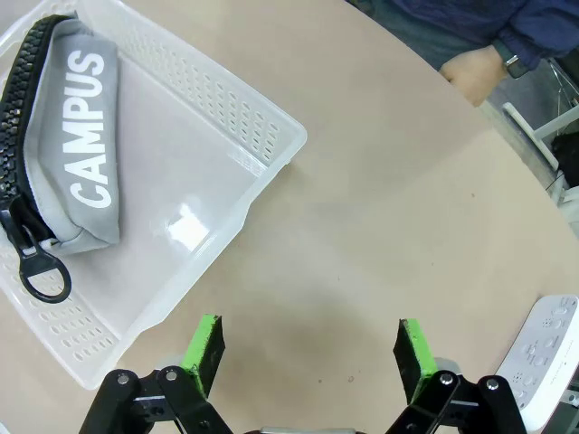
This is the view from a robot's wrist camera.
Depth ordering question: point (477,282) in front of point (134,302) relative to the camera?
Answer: no
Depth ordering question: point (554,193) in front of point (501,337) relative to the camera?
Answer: no
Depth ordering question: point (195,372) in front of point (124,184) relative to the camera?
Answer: yes
